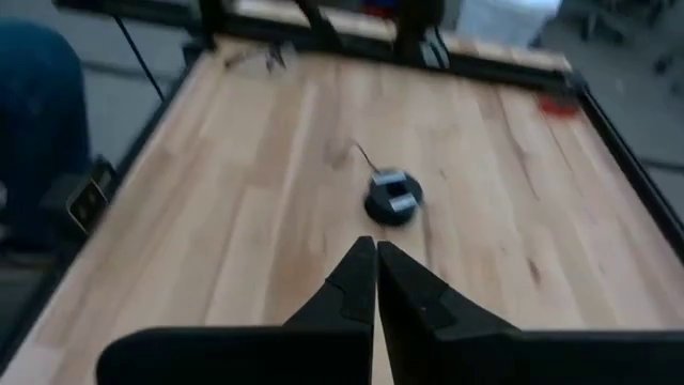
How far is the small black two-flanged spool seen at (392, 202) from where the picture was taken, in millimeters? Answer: 405 millimeters
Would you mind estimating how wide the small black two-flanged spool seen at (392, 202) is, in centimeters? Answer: 6.0 centimeters
